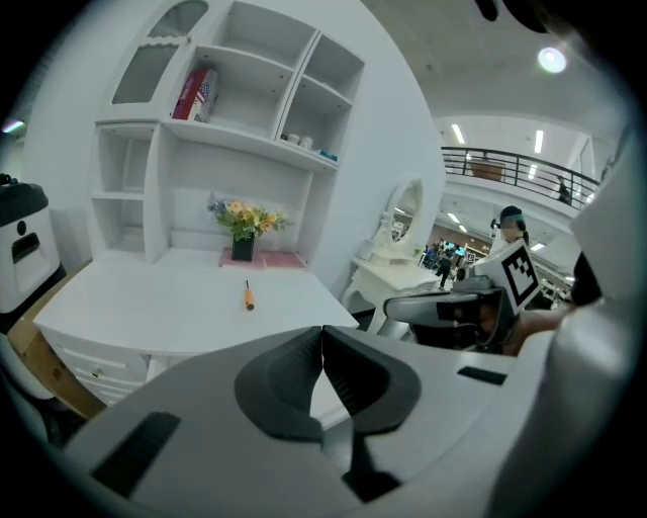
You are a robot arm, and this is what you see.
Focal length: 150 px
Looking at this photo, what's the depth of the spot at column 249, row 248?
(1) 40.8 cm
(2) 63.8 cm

(2) 63.8 cm

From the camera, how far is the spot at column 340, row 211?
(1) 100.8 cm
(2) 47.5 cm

(1) 100.8 cm

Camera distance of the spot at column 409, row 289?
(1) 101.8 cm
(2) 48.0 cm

(1) 101.8 cm

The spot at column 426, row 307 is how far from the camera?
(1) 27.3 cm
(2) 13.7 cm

(2) 13.7 cm

